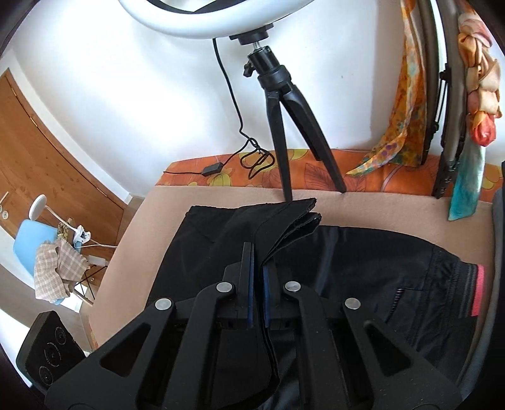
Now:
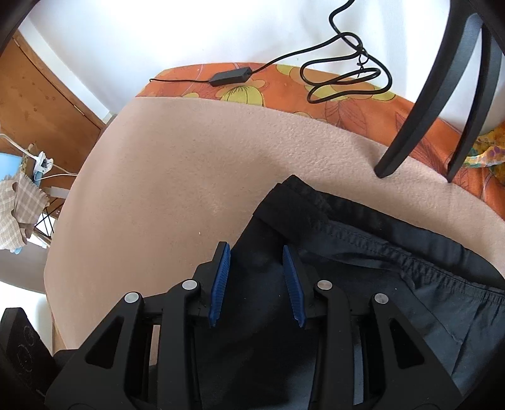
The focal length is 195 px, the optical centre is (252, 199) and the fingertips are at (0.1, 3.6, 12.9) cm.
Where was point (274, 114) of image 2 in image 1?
[235, 189]
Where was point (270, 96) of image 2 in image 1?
[234, 178]
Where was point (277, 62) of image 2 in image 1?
[238, 153]
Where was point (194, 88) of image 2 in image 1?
[194, 178]
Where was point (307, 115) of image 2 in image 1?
[252, 185]
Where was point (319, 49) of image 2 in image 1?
[245, 148]
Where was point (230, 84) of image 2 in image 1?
[213, 174]
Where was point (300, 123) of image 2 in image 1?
[247, 191]
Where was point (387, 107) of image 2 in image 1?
[300, 162]
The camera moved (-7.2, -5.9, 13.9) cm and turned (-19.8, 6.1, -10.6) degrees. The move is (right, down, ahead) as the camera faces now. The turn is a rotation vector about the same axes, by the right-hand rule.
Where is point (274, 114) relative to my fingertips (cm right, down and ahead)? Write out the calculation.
In image 1: (235, 189)
Lens distortion: small
Without the rotation = (235, 189) rotated by (19.8, -6.1, 10.6) degrees = (220, 111)
Parallax in x = 220 - 274 = -54 px
Pixels from centre = 220 - 252 = -32 px
Depth = (focal length * move right - pixels from centre * move ahead) / parallax = (195 * (-7.2) - (-32) * 13.9) / (-54) = (-1404 - (-444.8)) / (-54) = -959.2 / (-54) = 17.8 cm
Right of the camera ~ 2.2 cm
Down from the camera ~ -8.4 cm
Offset = (right, down, depth) - fingertips = (2.2, -8.4, 17.8) - (0.1, 3.6, 12.9) = (2.1, -12.0, 4.9) cm
Would closing now pinch that exact spot? no
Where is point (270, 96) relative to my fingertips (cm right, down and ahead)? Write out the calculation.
In image 1: (234, 178)
Lens distortion: significant, but it mostly cancels in the depth
Without the rotation = (234, 178) rotated by (19.8, -6.1, 10.6) degrees = (221, 98)
Parallax in x = 221 - 270 = -49 px
Pixels from centre = 221 - 252 = -31 px
Depth = (focal length * move right - pixels from centre * move ahead) / parallax = (195 * (-7.2) - (-31) * 13.9) / (-49) = (-1404 - (-430.9)) / (-49) = -973.1 / (-49) = 19.9 cm
Right of the camera ~ 2.1 cm
Down from the camera ~ -11.8 cm
Offset = (right, down, depth) - fingertips = (2.1, -11.8, 19.9) - (0.1, 3.6, 12.9) = (2.0, -15.4, 7.0) cm
Would closing now pinch that exact spot? no
